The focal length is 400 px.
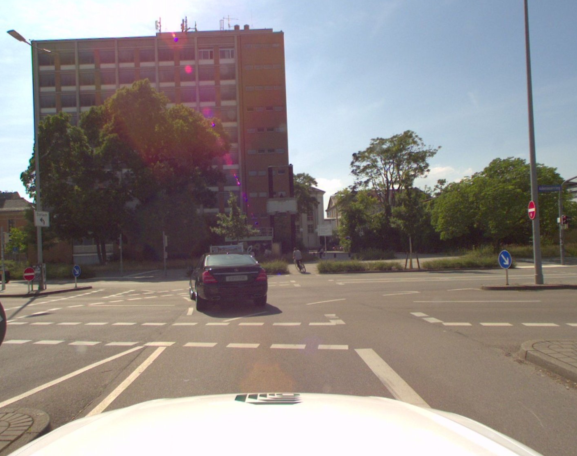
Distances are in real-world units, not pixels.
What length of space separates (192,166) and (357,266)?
24566 mm

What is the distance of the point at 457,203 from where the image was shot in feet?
111

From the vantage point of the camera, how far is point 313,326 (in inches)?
288

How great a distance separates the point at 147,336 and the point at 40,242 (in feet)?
108

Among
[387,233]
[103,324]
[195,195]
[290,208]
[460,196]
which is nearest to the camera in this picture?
[103,324]

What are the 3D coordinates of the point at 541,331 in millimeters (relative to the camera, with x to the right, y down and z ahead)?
(3952, 1624, 6500)

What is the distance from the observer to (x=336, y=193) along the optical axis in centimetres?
6697

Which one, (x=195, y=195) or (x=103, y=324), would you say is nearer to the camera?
(x=103, y=324)

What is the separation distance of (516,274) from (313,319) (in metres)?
16.1

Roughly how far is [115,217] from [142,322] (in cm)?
3171

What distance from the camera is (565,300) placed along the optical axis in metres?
10.0

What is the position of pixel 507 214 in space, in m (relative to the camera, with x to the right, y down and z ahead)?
(16.00, -0.91, 30.57)

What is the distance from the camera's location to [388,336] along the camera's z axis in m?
6.43

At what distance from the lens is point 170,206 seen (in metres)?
40.3

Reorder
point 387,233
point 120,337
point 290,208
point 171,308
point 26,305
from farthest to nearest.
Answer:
point 387,233 > point 290,208 > point 26,305 > point 171,308 > point 120,337

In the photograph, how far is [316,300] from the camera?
11.3 metres

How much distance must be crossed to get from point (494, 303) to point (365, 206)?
191 feet

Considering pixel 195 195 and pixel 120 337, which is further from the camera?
pixel 195 195

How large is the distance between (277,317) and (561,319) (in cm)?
534

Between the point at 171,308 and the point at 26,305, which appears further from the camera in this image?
the point at 26,305

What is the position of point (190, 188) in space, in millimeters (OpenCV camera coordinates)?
(-10408, -4120, 41523)

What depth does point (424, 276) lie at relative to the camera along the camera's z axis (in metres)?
21.8

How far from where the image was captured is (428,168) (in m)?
58.0
